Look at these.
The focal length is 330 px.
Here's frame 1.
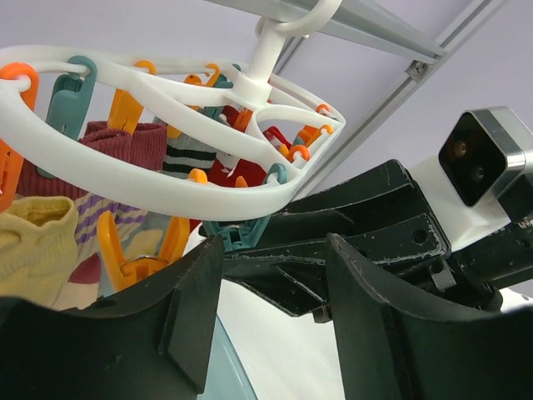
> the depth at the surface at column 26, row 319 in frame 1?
around 4 cm
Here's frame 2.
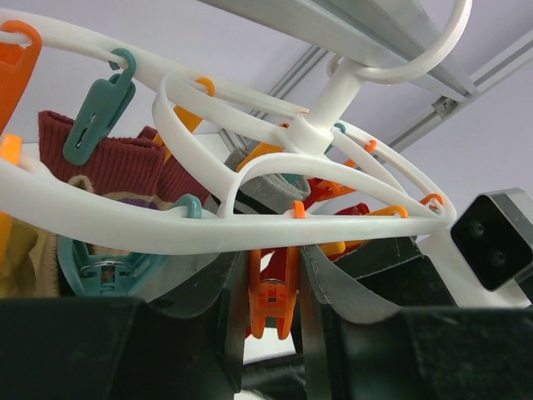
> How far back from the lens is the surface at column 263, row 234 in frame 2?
around 10 cm
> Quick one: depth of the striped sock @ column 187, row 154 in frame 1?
around 30 cm
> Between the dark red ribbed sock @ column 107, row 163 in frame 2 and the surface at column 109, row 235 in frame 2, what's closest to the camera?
the surface at column 109, row 235 in frame 2
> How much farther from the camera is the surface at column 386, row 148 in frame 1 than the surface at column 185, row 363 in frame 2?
68 cm
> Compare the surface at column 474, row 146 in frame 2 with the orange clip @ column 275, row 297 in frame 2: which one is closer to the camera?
the orange clip @ column 275, row 297 in frame 2
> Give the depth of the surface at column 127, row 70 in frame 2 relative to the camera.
around 15 cm
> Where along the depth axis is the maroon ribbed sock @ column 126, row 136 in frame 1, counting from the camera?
around 22 cm
